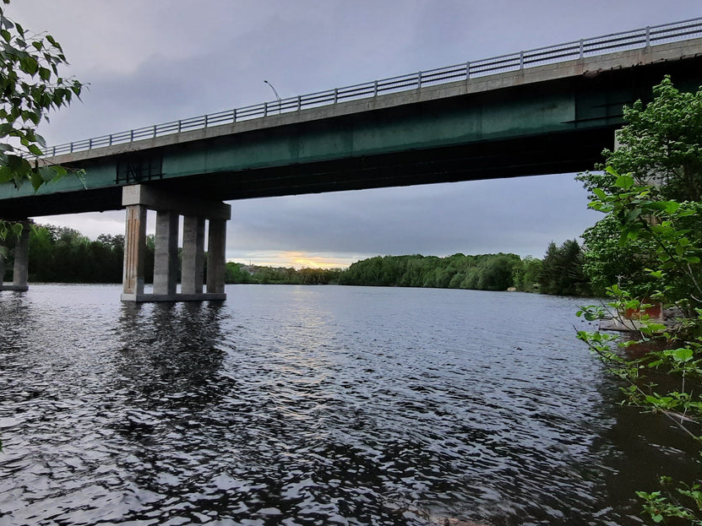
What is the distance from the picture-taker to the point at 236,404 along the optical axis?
41.4ft

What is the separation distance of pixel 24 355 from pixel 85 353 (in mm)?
2073

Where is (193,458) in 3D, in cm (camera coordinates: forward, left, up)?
(892, 290, -355)

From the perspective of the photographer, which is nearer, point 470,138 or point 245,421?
point 245,421

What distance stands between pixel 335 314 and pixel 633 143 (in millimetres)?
30178

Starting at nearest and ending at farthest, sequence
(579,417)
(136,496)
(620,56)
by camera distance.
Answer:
(136,496) → (579,417) → (620,56)

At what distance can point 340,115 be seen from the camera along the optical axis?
3080 centimetres

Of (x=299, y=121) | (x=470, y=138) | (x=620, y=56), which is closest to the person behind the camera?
(x=620, y=56)

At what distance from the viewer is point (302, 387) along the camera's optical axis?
14896mm

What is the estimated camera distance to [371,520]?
697 centimetres

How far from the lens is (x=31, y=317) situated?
106 ft

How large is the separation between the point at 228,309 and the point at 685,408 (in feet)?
146

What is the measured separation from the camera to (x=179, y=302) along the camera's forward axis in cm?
4964

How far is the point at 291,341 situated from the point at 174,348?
6.40m

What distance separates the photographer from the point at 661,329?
12.0ft

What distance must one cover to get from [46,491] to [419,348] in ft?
63.9

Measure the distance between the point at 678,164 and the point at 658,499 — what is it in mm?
16762

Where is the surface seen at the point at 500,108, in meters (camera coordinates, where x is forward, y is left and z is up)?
(26.56, -8.03, 8.38)

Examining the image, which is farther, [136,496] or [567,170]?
[567,170]

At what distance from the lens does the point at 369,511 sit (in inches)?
285

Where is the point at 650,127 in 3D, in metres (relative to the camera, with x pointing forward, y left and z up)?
(19.92, -11.97, 5.45)

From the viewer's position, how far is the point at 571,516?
23.5 ft

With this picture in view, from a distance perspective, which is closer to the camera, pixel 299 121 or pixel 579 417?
pixel 579 417
